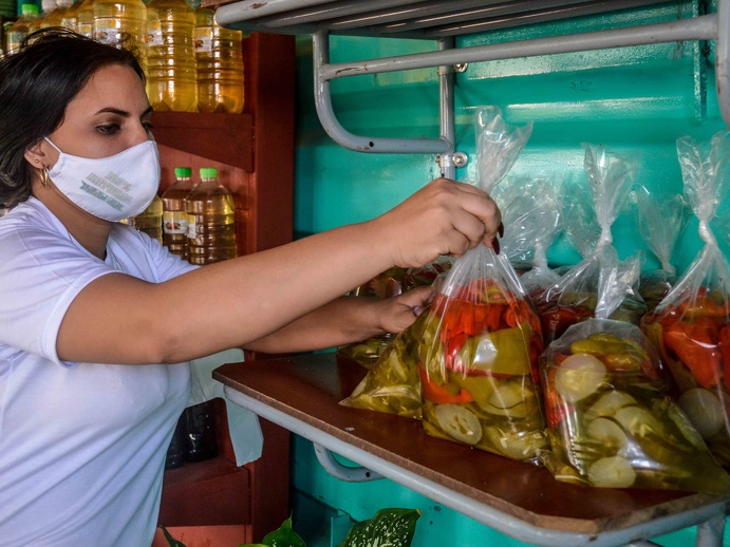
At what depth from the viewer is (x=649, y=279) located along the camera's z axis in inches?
43.0

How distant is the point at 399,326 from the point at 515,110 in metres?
0.43

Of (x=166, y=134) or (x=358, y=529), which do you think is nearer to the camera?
(x=358, y=529)

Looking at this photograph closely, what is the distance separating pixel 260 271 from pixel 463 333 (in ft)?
0.79

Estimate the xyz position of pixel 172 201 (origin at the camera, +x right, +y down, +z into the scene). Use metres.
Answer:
(-0.47, -0.18, 2.02)

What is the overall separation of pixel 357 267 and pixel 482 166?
0.21 metres

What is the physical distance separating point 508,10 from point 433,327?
0.49 meters

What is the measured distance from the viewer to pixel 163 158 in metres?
2.04

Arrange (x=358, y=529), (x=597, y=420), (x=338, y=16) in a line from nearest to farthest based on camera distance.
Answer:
(x=597, y=420) < (x=338, y=16) < (x=358, y=529)

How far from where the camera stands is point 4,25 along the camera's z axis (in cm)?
318

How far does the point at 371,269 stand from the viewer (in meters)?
0.92

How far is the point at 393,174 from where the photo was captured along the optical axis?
171 centimetres

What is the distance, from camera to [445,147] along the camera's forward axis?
4.72ft

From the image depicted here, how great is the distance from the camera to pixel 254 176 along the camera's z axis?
190cm

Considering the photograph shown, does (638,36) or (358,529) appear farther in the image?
(358,529)

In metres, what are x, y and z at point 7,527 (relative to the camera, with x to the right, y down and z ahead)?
(-0.54, 0.39, 1.25)

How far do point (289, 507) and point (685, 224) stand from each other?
51.0 inches

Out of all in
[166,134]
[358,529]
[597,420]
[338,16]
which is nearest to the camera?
[597,420]

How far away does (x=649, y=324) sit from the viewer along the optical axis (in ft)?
3.01

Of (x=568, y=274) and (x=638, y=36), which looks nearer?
(x=638, y=36)

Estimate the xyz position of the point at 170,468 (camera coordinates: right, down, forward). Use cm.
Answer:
(-46, 46, 193)

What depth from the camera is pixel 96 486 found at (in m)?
1.32

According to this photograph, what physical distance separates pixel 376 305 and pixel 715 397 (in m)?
0.58
